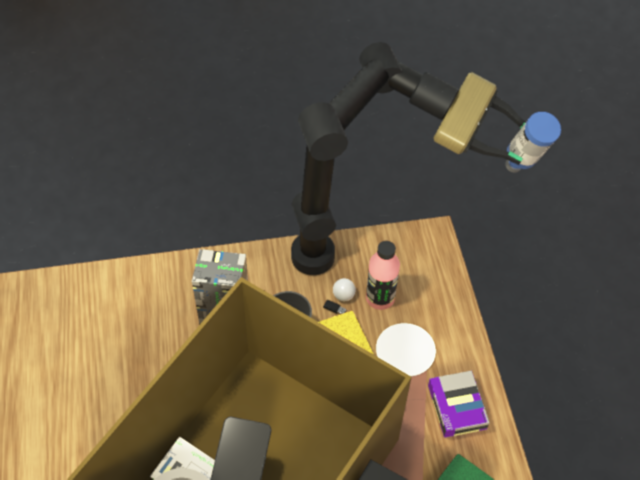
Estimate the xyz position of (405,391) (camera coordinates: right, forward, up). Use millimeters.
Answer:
(122, 1330, -217)

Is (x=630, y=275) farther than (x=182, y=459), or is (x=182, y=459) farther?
(x=630, y=275)

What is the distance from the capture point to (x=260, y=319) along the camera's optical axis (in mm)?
1461

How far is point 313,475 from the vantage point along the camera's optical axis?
1454 millimetres

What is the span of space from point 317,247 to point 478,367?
34.5 centimetres

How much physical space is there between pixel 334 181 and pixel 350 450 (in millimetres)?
1443

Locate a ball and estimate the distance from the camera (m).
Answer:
(344, 289), 1.616 m

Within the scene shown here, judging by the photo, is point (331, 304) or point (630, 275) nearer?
point (331, 304)

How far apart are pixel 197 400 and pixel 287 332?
18.9 cm

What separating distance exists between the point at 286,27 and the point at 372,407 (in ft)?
6.715

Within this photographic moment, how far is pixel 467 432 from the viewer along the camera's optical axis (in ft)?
4.923

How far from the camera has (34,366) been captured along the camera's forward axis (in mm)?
1561

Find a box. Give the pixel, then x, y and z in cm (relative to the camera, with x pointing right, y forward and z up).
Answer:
(458, 404), at (22.4, 150.3, -26.6)

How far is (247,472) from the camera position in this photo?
1365mm

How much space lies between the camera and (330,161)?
1.455m

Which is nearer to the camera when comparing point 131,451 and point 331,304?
point 131,451

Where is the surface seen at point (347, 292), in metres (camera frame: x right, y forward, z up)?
(0.048, 1.617, -0.091)

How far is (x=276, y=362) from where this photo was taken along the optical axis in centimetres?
154.5

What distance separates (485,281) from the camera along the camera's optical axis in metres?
2.625
